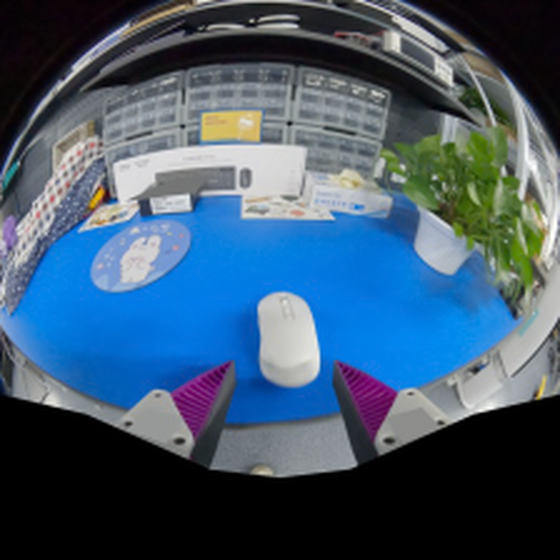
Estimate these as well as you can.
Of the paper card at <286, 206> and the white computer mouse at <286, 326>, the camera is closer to the white computer mouse.
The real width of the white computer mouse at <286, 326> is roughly 2.2 inches.
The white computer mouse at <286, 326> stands 1.4 inches high.
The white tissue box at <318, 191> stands 2.6 inches high.
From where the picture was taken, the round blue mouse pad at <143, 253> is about 13.0 inches away.
